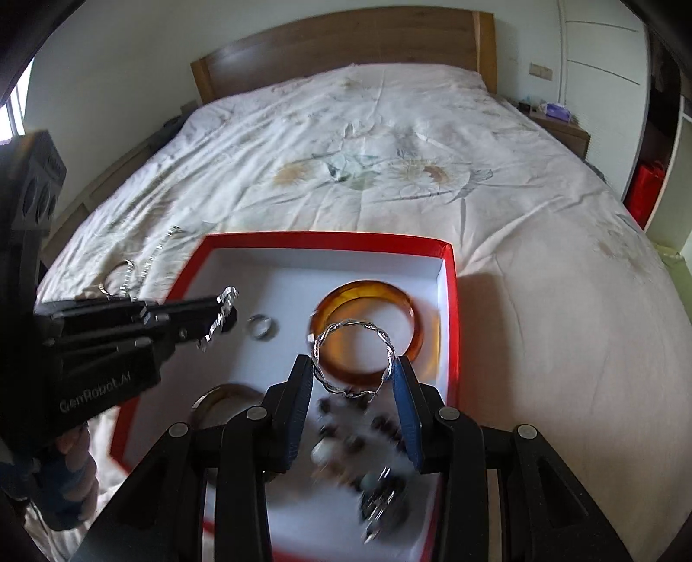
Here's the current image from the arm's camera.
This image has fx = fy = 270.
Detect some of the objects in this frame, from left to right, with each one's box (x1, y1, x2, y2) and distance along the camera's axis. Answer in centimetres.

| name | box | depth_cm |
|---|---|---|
| red white box | [111, 232, 460, 562] | 21.6 |
| amber bangle | [188, 383, 264, 428] | 15.1 |
| amber bangle | [308, 280, 423, 388] | 17.9 |

